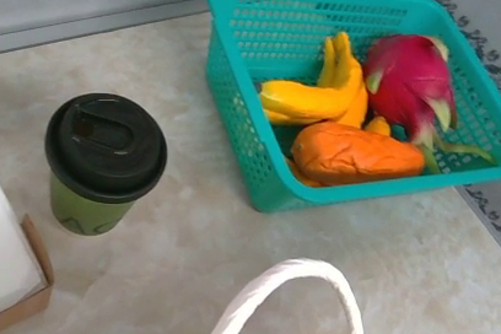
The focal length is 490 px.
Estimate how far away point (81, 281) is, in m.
0.413
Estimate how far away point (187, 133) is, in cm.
52.2
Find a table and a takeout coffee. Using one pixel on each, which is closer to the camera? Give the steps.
Table: at (168, 271), depth ~ 44.4 cm
Takeout coffee: at (104, 160), depth ~ 33.0 cm
Depths: 33.0 < 44.4
Closer to the camera: takeout coffee
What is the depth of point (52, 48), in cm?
51.2
